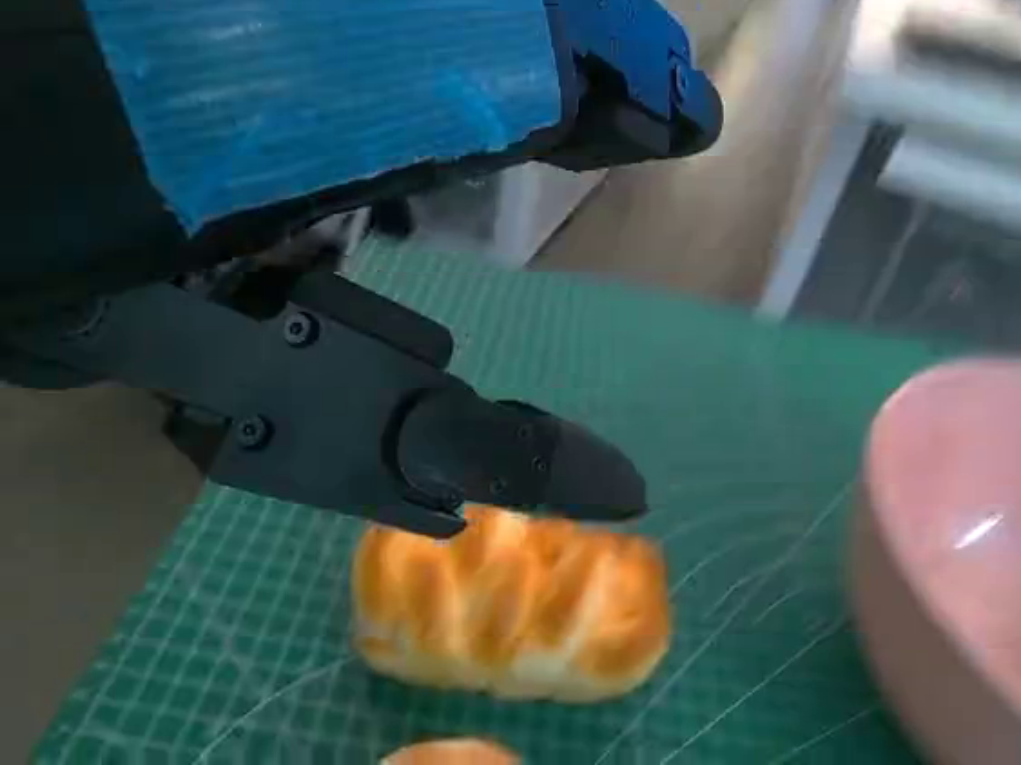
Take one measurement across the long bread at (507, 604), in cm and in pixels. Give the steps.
Physical size: about 10.6 cm
Edge pixels: (351, 578), (669, 631)
Size in pixels = sqrt((669 - 351)^2 + (631 - 578)^2) = 322 px
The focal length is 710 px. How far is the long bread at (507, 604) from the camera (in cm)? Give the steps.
Depth = focal length * physical size / size in pixels = 710 * 10.6 / 322 = 23.4 cm
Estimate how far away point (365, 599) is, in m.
0.225
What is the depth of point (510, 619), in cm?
22.5
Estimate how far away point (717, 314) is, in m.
0.467
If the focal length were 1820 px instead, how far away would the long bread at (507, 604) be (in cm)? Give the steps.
Depth = focal length * physical size / size in pixels = 1820 * 10.6 / 322 = 59.9 cm
